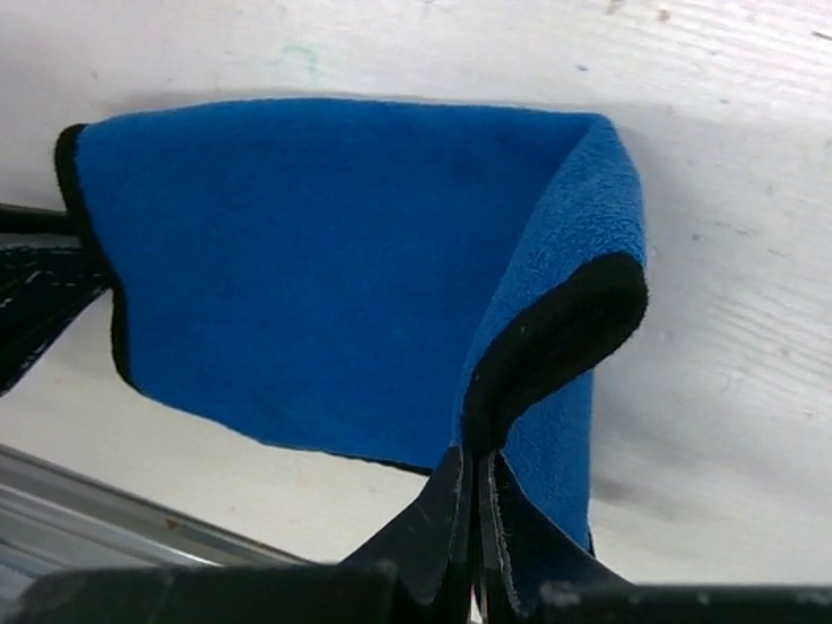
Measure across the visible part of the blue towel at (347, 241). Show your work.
True span: about 13.9 cm
Edge pixels: (297, 446), (381, 103)
Span in pixels = sqrt((381 - 297)^2 + (446 - 103)^2) = 353 px
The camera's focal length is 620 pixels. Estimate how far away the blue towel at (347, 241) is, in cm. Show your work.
Depth = focal length * true span / span in pixels = 620 * 13.9 / 353 = 24.4 cm
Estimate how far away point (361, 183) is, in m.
0.21
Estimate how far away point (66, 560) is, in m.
0.35
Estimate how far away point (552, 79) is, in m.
0.20
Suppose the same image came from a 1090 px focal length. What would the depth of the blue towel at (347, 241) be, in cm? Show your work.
Depth = focal length * true span / span in pixels = 1090 * 13.9 / 353 = 42.9 cm
